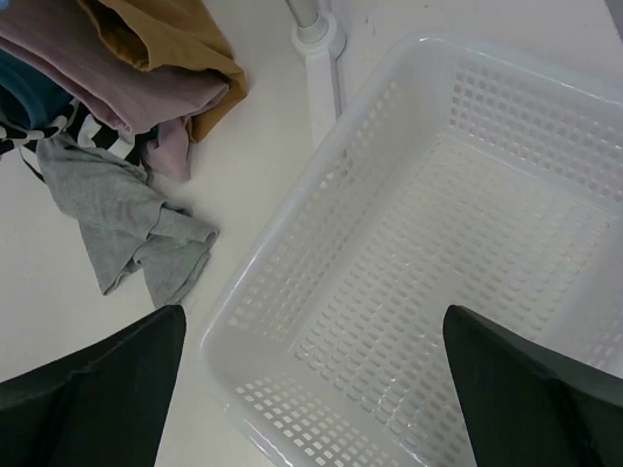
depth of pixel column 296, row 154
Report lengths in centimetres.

Estimated at 51.0 centimetres.

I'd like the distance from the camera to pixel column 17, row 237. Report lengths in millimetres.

It's about 608 millimetres away.

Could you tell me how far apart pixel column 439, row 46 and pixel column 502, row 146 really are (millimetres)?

Just about 110 millimetres.

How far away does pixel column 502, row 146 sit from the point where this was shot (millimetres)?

Close to 421 millimetres.

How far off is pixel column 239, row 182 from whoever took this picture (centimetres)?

Approximately 52.2 centimetres.

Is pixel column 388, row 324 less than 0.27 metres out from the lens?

No.

